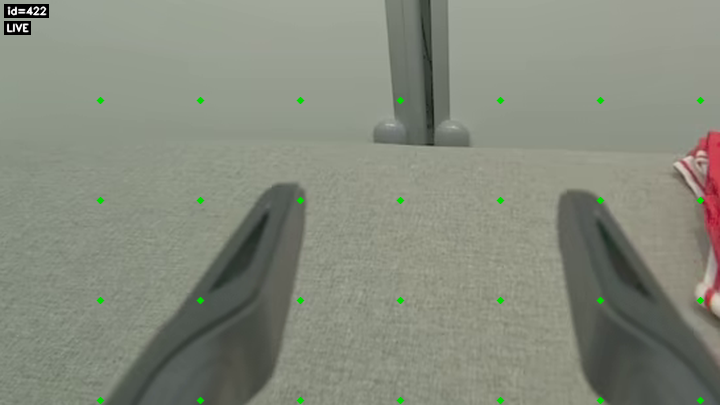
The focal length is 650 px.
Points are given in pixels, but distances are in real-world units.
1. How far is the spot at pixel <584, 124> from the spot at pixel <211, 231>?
I'd say 0.464 m.
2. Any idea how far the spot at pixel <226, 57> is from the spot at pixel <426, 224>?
Roughly 0.472 m in a straight line.
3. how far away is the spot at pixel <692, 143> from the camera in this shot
The depth is 0.645 m.
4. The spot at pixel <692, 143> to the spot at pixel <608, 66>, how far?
About 0.127 m.
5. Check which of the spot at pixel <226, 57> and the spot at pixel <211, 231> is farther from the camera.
The spot at pixel <226, 57> is further away.
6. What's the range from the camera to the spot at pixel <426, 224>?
It's 0.336 m away.
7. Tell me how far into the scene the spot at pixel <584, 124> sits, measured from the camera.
The depth is 0.670 m.
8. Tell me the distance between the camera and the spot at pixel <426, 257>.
The spot at pixel <426, 257> sits about 0.310 m away.
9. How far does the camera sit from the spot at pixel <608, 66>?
Estimated at 0.629 m.
